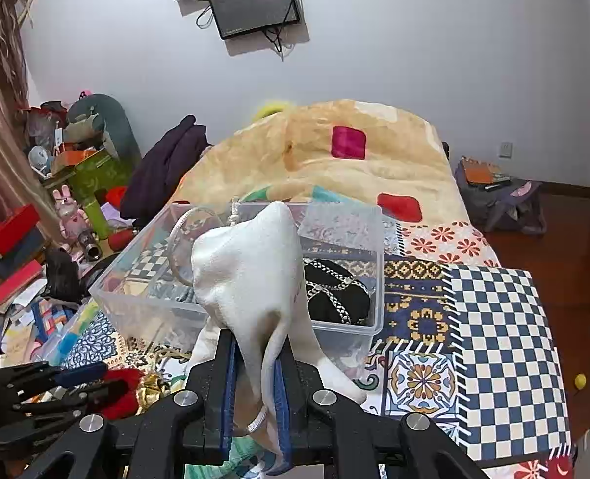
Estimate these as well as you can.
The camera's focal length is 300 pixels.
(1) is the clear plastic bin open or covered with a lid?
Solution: The clear bin is open at the top.
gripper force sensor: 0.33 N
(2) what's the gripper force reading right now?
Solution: The gripper force sensor reads 0.33 N.
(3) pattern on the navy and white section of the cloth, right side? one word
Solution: Checkered
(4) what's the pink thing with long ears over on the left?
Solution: It's a pink rabbit figure.
(5) Tell me the distance between the camera and the fluffy beige blanket located at (356, 158). I need it in centimetres. A rough figure will do. Use a full sentence.
Solution: Along the camera's viewing axis, the fluffy beige blanket located at (356, 158) is 70 centimetres out.
(6) quick q: pixel (366, 125) farther from cam than pixel (207, 445)? (Y/N)
Solution: Y
(7) The white drawstring pouch located at (253, 275) — depth in centimetres? A rough figure will do. Use a full sentence.
Solution: The camera depth at the white drawstring pouch located at (253, 275) is 10 centimetres.
(8) In this picture, how far from the camera is pixel (199, 469) in centimetres? A rough figure will do. Tell me briefly.
Solution: Pixel (199, 469) sits 15 centimetres from the camera.
